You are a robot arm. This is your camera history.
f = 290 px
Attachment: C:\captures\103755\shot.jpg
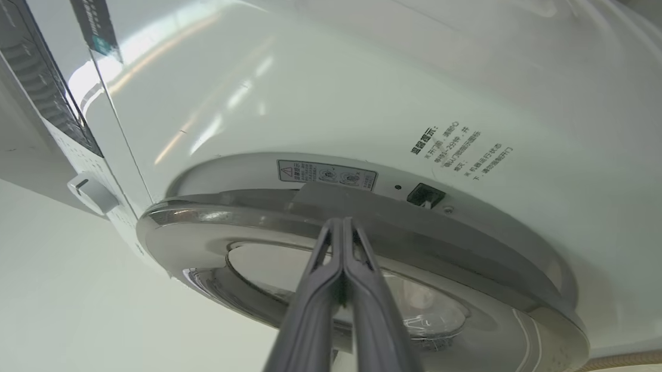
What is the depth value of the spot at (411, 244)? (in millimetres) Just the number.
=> 128
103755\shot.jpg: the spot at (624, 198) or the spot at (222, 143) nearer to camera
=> spot at (624, 198)
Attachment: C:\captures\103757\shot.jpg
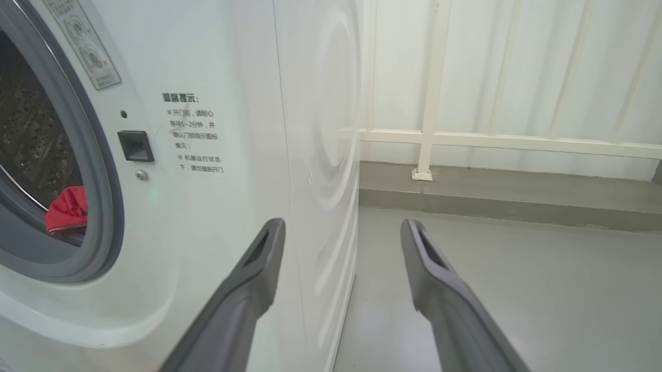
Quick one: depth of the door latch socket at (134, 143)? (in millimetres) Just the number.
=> 196
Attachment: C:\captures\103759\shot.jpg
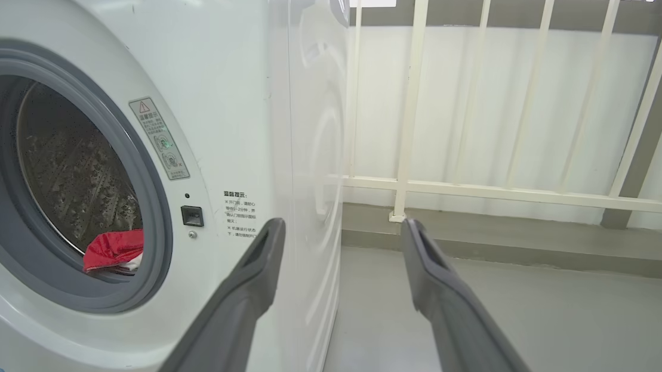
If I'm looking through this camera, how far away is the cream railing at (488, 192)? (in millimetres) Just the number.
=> 1050
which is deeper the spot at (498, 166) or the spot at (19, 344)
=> spot at (498, 166)
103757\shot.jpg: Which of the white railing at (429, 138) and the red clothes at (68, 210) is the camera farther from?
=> white railing
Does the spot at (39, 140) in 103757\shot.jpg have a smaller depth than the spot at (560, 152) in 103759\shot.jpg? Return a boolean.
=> True
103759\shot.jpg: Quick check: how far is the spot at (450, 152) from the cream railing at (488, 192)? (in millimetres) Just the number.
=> 196
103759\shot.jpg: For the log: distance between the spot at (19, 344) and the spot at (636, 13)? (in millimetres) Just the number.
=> 1621
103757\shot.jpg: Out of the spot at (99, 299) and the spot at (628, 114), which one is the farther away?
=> spot at (628, 114)
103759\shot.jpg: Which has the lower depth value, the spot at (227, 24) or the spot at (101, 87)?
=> spot at (227, 24)
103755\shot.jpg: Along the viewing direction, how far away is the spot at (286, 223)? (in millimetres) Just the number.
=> 138
